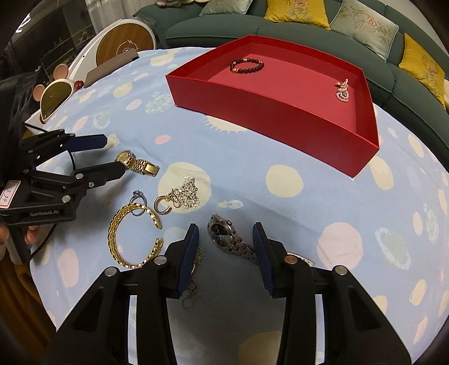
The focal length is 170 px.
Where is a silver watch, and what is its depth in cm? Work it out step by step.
Position in the image: (222, 231)
Opposite edges: (210, 218), (245, 258)
Size in the image = √((245 - 210)² + (258 - 218)²) = 53 px
Real size ≈ 4.0 cm
Depth = focal length · real size / size in the image = 170 · 4.0 / 53 = 12.8 cm
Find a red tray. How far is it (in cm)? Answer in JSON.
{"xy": [323, 133], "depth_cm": 12.8}
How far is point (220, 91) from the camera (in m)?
0.157
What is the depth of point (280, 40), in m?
0.243
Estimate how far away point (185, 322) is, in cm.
9.6
